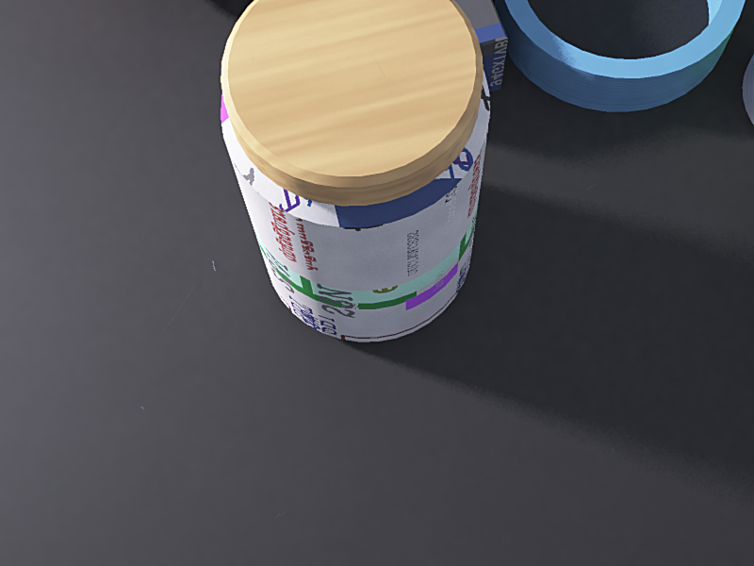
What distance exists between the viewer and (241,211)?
0.408 meters

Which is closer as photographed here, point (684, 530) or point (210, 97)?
point (684, 530)

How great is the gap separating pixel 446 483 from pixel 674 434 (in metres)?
0.079

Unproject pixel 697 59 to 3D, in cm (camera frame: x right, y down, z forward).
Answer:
(11.5, -8.0, 39.7)

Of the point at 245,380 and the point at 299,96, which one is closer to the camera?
the point at 299,96

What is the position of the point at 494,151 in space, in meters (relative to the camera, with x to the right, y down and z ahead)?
(0.044, -0.049, 0.413)

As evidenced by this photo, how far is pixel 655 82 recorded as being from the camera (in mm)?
400

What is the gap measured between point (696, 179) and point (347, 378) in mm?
148

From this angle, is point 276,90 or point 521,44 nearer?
point 276,90

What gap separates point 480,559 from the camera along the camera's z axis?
14.19 inches

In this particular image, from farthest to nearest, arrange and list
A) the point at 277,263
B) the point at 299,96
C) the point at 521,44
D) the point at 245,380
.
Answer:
the point at 521,44 > the point at 245,380 > the point at 277,263 > the point at 299,96

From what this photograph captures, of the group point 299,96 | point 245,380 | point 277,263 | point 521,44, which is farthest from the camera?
point 521,44

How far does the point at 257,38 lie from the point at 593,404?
17.4 cm

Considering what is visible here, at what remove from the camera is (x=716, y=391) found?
0.378m

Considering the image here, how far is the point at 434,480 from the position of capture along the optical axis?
0.370 metres

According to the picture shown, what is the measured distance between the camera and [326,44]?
28.7cm

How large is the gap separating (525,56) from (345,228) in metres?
0.156

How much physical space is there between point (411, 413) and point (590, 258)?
0.086m

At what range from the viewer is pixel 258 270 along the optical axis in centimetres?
39.9

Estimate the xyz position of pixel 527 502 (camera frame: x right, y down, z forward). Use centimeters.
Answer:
(5.0, 7.3, 36.7)

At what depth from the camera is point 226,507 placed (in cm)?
36.9

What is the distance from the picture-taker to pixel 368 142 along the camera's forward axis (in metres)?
0.277

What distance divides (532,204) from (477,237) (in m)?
0.024
